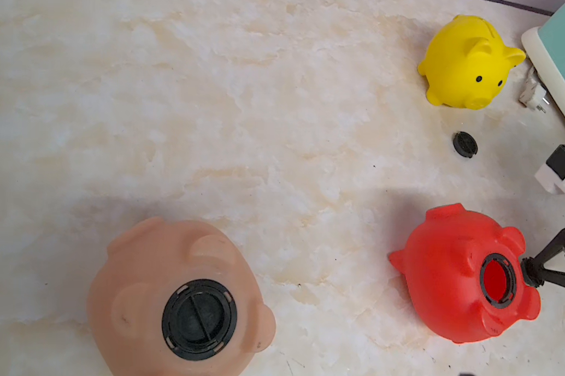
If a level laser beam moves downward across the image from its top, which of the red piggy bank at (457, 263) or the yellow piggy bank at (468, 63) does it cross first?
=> the yellow piggy bank
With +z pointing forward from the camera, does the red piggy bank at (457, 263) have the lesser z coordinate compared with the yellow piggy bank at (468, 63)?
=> yes
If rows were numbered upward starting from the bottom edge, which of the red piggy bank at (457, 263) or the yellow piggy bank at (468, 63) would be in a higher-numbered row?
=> the yellow piggy bank
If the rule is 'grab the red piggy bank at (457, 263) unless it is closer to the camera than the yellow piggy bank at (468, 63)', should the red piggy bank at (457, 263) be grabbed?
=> no
